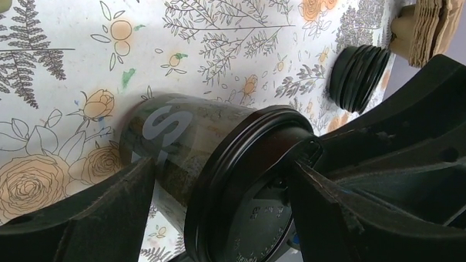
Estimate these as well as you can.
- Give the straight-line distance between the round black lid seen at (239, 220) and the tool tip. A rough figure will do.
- Distance is 3 centimeters.
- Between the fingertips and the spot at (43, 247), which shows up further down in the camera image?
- In the camera image, the spot at (43, 247) appears further down.
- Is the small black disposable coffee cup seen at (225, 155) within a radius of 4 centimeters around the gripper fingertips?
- Yes.
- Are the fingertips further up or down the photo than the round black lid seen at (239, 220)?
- The fingertips are further up in the photo.
